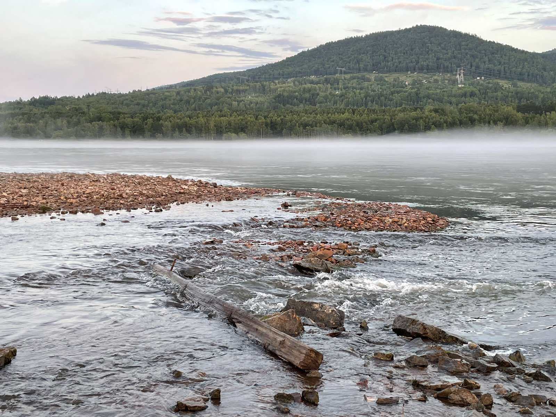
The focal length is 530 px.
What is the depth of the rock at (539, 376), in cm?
820.3
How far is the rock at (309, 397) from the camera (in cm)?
750.0
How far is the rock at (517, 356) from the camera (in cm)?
893.8
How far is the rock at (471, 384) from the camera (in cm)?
784.0
